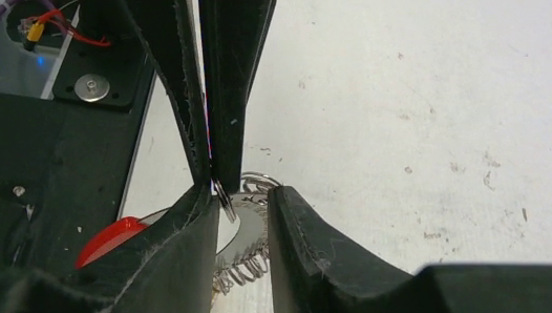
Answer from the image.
<question>From the camera, how far is pixel (404, 13)? Use mm. Digits only.</question>
<answer>522</answer>
<question>At what distance from the camera does pixel (153, 29) appear? Use mm. Digits only.</question>
<answer>115</answer>
<question>How much distance separates the camera from pixel (236, 163)? Use mm. Digits only.</question>
<answer>146</answer>
<question>How far away does pixel (531, 80) sit from the point where this was shot? Use mm. Digits only.</question>
<answer>504</answer>
<question>What distance is pixel (302, 59) from the camera at? Use mm. Digits only.</question>
<answer>462</answer>
<question>How far from the camera would you say pixel (439, 27) is? Use mm. Digits only.</question>
<answer>520</answer>
